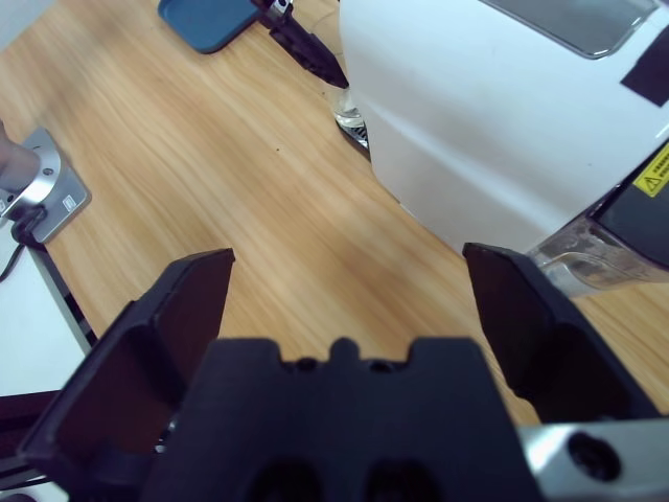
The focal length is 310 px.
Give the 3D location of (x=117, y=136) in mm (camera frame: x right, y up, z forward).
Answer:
(-334, 192, 455)

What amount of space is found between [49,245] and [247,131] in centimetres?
32.5

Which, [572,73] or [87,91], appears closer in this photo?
[572,73]

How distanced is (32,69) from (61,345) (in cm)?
51.8

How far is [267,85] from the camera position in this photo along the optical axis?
43.1 cm

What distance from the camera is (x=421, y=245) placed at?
1.136 feet

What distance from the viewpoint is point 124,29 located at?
0.508m

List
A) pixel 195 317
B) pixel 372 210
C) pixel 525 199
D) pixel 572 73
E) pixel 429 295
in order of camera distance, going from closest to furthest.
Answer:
pixel 195 317 → pixel 572 73 → pixel 525 199 → pixel 429 295 → pixel 372 210

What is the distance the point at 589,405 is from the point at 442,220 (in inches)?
9.66

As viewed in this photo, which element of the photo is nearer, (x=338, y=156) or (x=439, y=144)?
(x=439, y=144)

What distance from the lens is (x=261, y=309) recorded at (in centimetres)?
35.9

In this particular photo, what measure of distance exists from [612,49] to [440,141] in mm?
97

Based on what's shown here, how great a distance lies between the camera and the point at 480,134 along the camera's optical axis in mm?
181

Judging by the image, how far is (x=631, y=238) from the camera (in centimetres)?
15.8

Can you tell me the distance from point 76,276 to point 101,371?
18.35 inches

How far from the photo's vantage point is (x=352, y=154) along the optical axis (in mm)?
385

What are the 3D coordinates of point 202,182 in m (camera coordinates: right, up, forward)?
(-0.187, 0.111, 0.412)

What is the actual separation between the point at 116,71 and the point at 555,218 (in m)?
0.641

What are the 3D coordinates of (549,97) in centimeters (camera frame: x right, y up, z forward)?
(9.7, 7.9, 14.4)

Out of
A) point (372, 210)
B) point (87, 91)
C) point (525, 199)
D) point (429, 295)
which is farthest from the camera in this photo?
point (87, 91)

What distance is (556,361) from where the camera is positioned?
0.078m

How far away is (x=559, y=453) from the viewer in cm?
4.4

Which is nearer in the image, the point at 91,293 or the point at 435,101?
the point at 435,101
